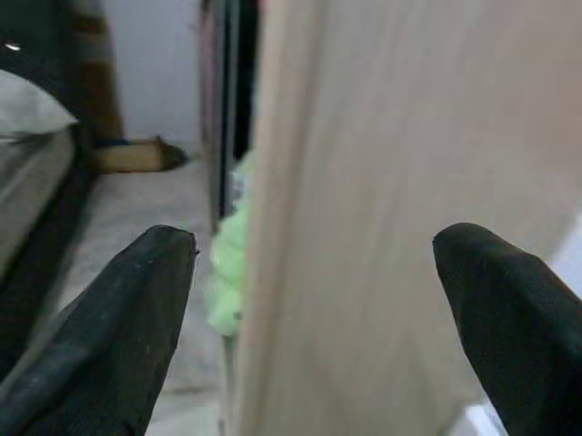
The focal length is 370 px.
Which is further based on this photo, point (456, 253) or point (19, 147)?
point (19, 147)

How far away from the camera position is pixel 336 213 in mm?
236

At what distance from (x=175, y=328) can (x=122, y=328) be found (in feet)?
0.10

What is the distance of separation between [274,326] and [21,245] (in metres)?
0.92

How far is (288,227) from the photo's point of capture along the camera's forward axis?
23.4 centimetres

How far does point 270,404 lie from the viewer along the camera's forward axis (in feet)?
1.11

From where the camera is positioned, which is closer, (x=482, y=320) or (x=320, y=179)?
(x=482, y=320)

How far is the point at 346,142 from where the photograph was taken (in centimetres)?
20.9

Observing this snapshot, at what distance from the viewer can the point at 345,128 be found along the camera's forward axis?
20.5 centimetres

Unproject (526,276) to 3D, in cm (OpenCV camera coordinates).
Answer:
(4.4, 1.2, 6.9)

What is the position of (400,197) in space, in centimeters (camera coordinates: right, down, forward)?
(7.1, -1.1, 23.8)

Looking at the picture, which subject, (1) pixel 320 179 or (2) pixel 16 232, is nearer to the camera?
(1) pixel 320 179

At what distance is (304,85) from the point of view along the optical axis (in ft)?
0.62

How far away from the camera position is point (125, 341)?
0.06 metres

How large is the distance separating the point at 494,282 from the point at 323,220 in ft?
0.54

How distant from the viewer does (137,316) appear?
6.5 cm

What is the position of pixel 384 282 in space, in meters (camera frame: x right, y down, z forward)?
(0.069, 0.051, 0.275)

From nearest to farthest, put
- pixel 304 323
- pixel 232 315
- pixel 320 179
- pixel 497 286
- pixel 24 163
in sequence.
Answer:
pixel 497 286
pixel 320 179
pixel 304 323
pixel 232 315
pixel 24 163

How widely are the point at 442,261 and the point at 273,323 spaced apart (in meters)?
0.20

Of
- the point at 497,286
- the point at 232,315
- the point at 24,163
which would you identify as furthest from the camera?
the point at 24,163

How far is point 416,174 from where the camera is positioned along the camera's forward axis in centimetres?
23.1

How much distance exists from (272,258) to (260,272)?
0.046ft
